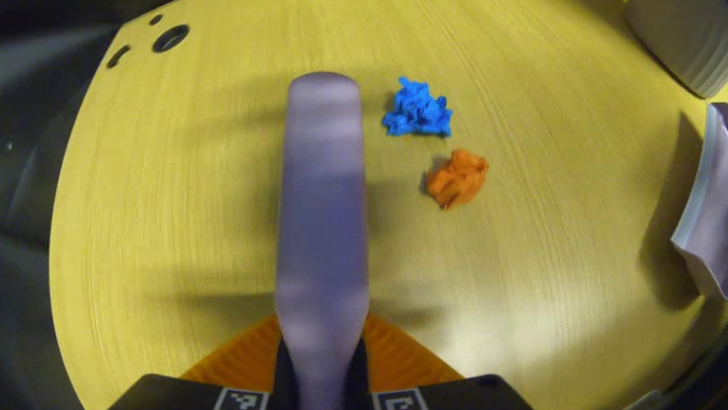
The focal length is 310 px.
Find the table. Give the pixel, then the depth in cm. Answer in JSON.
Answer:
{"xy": [171, 209], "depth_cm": 19.3}

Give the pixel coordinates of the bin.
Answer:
(684,31)

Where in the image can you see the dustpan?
(726, 209)

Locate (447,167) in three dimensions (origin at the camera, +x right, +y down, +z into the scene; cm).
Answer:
(5.0, -2.4, 17.5)

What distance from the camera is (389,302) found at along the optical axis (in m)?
0.168

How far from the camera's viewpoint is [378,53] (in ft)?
0.724

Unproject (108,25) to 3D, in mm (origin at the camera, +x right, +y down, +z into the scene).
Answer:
(-429, -341, 290)

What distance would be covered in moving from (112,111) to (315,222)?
0.309 meters

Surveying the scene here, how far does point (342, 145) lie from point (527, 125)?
5.88 inches

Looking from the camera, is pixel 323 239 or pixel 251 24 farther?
pixel 251 24

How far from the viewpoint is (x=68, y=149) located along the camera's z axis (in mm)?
229

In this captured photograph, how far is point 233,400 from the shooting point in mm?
64

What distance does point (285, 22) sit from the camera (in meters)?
0.246

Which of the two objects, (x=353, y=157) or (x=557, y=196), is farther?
(x=557, y=196)

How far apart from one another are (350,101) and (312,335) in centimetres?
11.2

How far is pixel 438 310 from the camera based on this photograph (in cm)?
16.4

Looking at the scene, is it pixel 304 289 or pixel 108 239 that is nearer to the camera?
pixel 304 289

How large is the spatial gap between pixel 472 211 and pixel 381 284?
73mm

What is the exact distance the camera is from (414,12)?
23.5 cm

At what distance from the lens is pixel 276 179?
0.637 ft

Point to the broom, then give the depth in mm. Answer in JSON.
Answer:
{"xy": [324, 209], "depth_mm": 114}
